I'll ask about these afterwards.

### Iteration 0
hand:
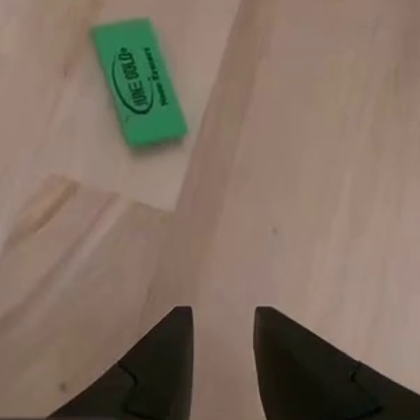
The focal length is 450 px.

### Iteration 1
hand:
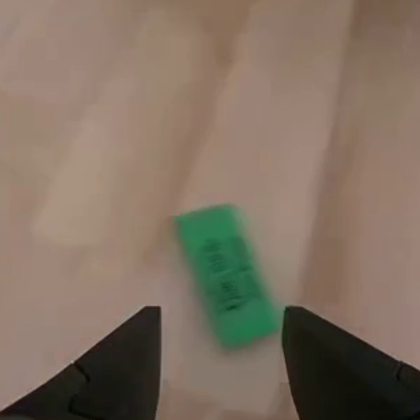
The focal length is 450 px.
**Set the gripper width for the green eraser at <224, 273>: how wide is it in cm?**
~2.1cm.

